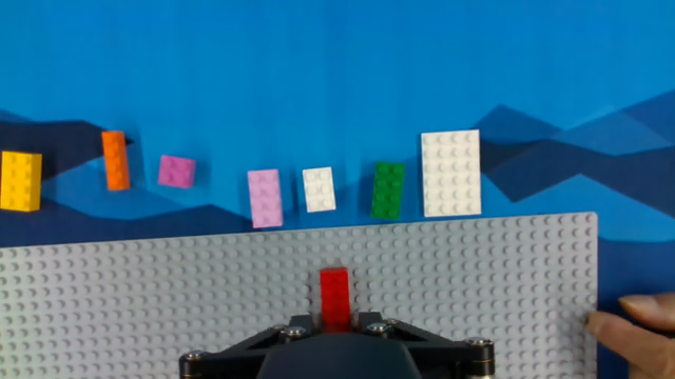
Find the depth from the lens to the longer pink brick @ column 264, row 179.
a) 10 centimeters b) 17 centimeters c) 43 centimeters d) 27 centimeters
d

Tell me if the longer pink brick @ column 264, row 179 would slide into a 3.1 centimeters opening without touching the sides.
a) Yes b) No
a

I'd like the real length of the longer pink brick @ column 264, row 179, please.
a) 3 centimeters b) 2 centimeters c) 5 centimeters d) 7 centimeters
a

